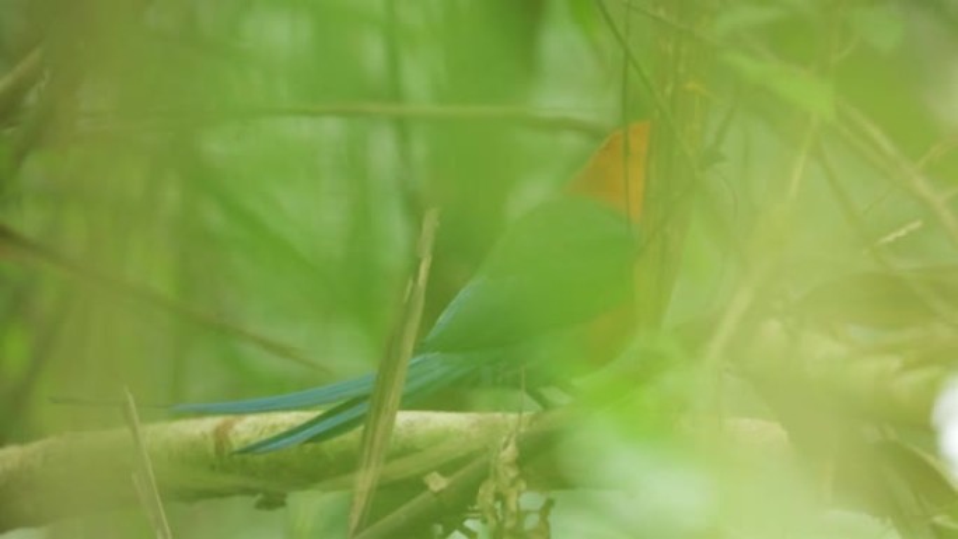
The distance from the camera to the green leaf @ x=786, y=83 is 1.62 meters.
